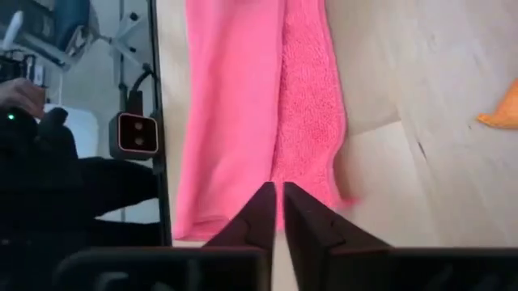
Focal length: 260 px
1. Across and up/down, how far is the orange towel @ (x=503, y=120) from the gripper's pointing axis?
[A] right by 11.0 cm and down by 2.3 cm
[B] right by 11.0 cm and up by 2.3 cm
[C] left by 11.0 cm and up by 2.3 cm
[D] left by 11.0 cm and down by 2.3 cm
[B] right by 11.0 cm and up by 2.3 cm
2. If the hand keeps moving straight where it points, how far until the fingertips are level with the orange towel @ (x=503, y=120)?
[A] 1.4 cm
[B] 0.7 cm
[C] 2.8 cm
[C] 2.8 cm
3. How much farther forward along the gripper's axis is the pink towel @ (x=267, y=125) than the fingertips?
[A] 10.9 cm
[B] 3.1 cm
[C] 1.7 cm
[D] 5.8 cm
[A] 10.9 cm
